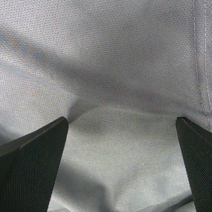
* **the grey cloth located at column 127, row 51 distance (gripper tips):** 5.4 centimeters
